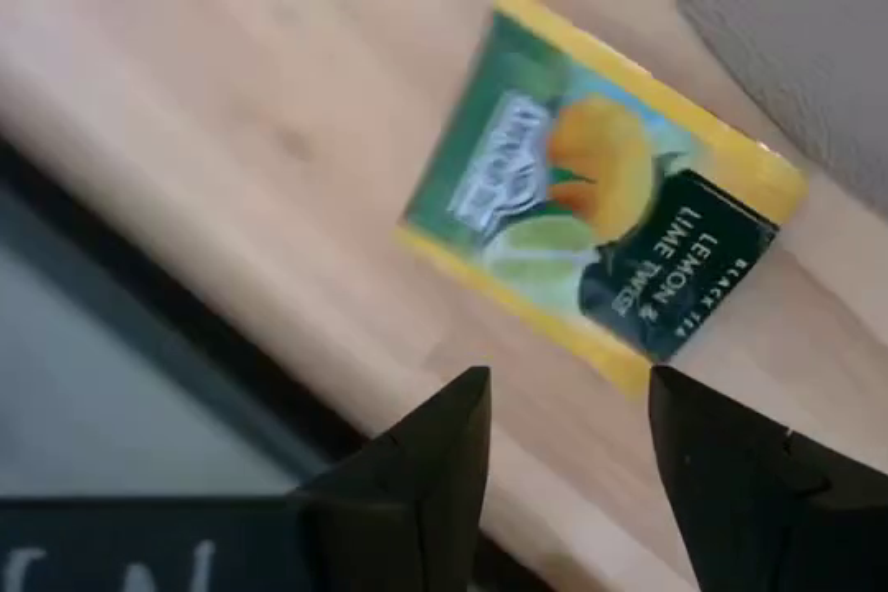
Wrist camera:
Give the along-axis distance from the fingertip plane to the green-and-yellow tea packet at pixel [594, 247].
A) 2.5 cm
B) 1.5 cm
A
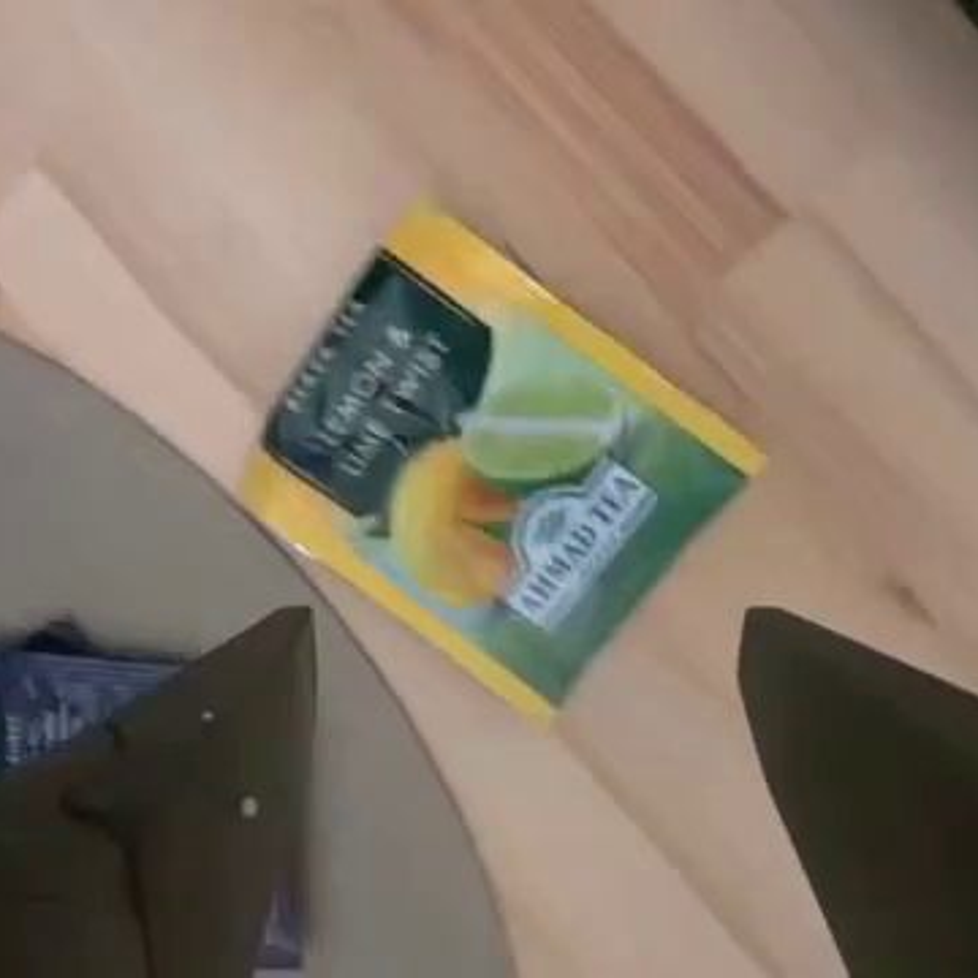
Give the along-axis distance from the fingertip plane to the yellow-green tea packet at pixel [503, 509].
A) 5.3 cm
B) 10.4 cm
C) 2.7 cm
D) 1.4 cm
A
